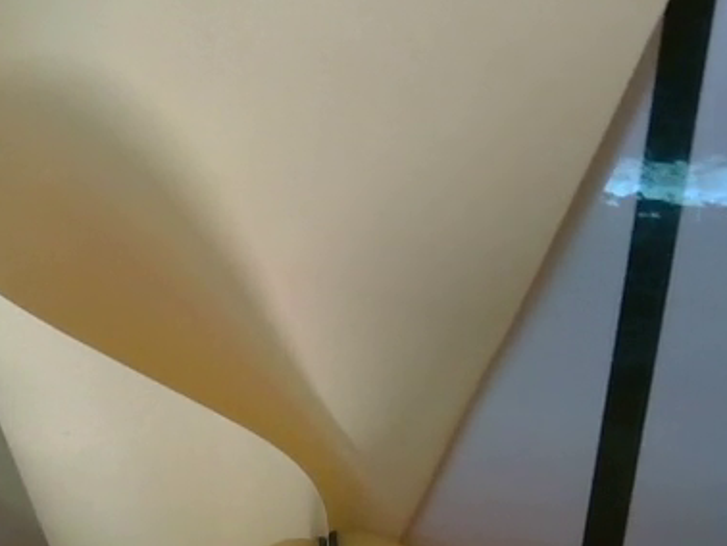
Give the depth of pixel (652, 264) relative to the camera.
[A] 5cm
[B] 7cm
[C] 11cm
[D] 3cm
[B]
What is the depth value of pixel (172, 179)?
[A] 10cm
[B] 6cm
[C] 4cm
[A]
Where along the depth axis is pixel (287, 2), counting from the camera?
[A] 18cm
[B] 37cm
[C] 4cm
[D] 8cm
[D]
